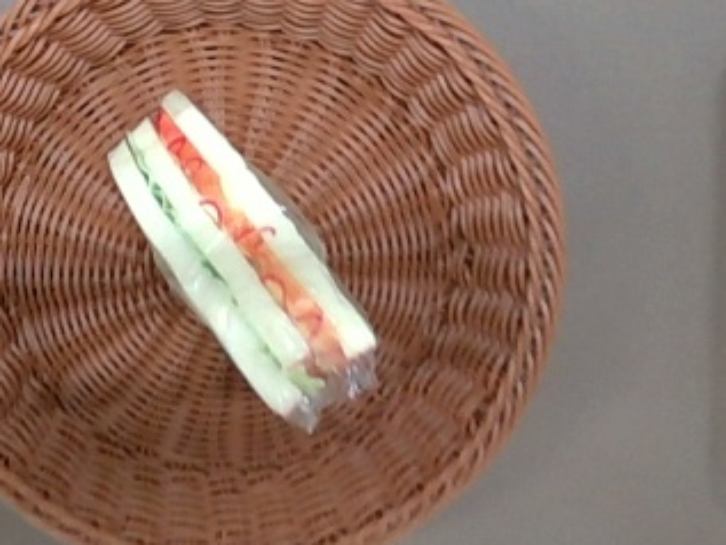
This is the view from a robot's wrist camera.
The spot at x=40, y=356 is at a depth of 420 mm.
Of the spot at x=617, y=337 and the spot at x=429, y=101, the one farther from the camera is the spot at x=617, y=337.
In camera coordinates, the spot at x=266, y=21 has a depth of 398 mm.
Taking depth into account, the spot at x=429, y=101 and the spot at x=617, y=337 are 165 mm apart.
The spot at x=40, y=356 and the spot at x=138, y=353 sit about 49 mm from each other.
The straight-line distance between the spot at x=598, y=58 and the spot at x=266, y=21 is 163 mm.
